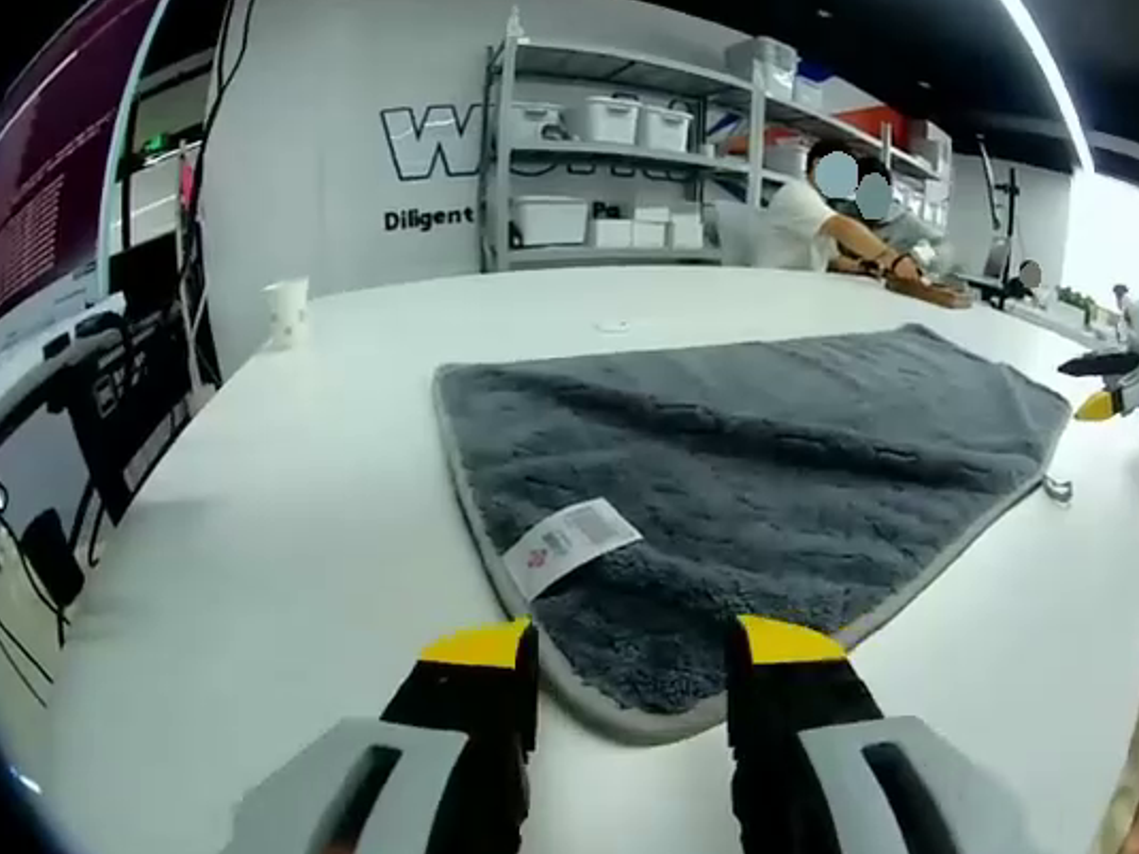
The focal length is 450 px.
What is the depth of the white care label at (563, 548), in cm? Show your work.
Real size ~ 5.2 cm
Opposite edges: (511, 581), (618, 514)
Size in the image = sqrt((618 - 511)**2 + (581 - 514)**2) = 126 px
Distance from the camera = focal length * real size / size in the image = 450 * 5.2 / 126 = 18.6 cm
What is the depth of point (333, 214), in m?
1.901
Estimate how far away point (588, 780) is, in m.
0.099
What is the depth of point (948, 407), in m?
0.338
